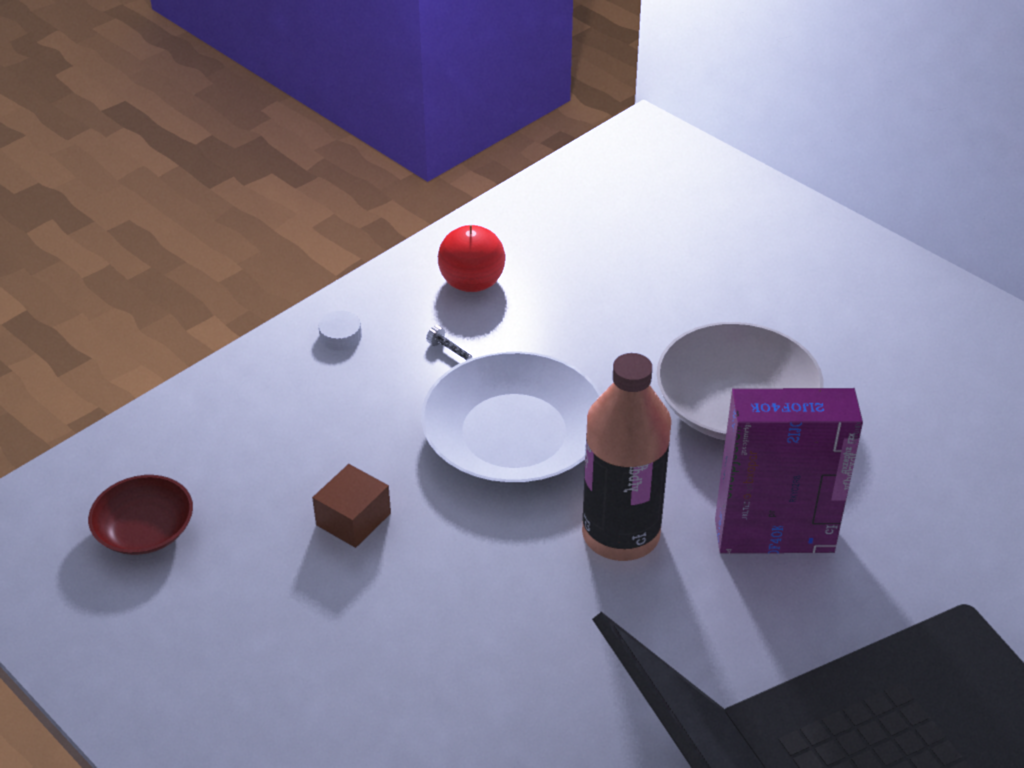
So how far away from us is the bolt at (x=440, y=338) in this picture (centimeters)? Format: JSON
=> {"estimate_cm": 147}
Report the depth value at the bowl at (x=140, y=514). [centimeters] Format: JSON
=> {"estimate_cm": 132}
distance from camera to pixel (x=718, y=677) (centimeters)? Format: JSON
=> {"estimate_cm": 120}
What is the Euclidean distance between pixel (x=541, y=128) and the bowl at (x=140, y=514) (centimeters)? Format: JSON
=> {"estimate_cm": 167}
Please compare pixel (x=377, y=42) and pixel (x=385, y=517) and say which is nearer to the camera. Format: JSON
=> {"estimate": "pixel (x=385, y=517)"}
